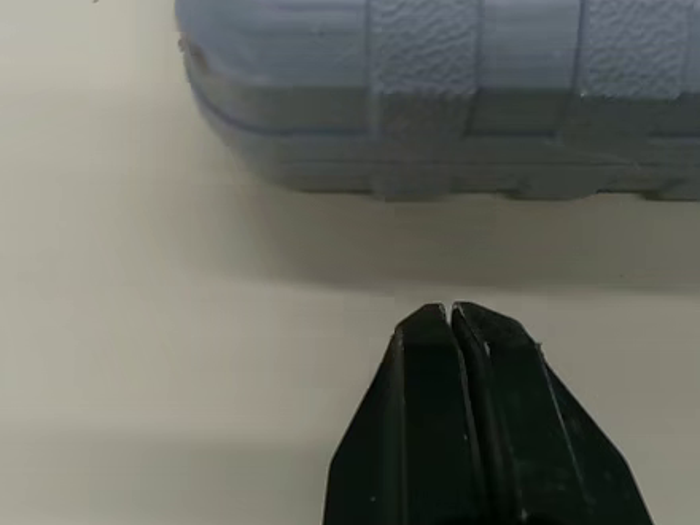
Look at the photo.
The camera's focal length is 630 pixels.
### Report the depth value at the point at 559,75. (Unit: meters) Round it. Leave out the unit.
0.06

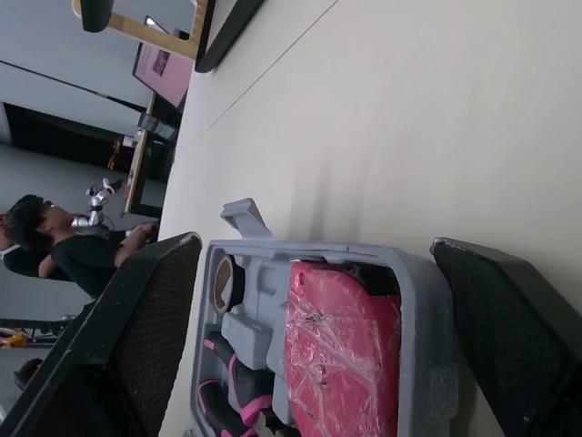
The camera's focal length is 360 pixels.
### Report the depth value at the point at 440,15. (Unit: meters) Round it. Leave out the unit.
0.13

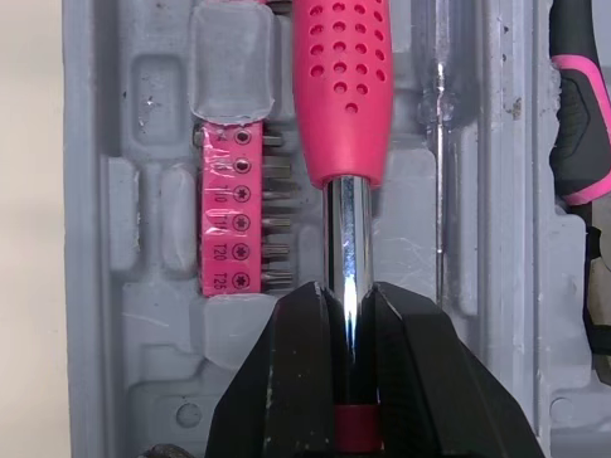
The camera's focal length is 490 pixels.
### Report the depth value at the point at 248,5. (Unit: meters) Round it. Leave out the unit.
0.13

